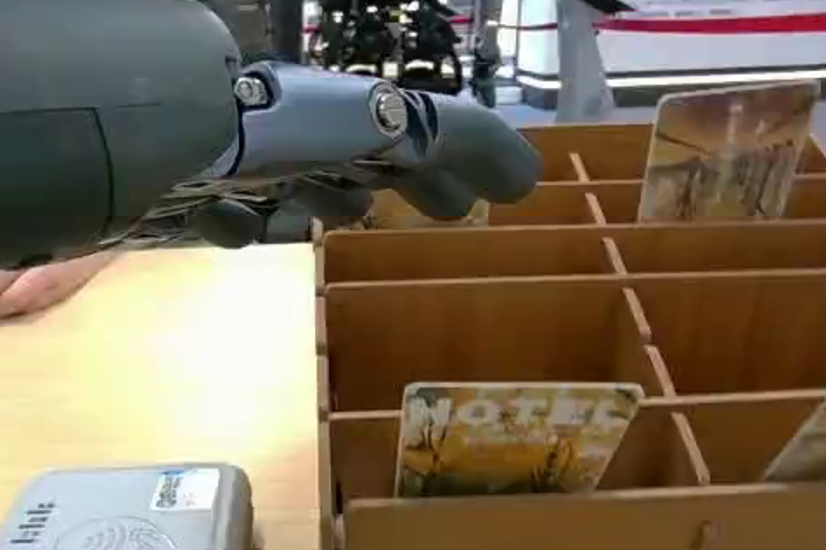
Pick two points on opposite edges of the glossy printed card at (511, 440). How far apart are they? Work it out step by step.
Physical span ≈ 5.3 cm
Endpoints: (399, 440), (622, 440)
Apparent span = 622 - 399 = 223 px
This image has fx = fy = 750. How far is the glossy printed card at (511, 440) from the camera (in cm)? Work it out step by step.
Depth = focal length * physical span / apparent span = 750 * 5.3 / 223 = 17.8 cm
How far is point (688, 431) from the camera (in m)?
0.198
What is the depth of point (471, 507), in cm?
18.3
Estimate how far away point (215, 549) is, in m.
0.233
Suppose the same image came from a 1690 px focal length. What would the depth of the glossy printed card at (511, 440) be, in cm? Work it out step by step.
Depth = focal length * physical span / apparent span = 1690 * 5.3 / 223 = 40.2 cm
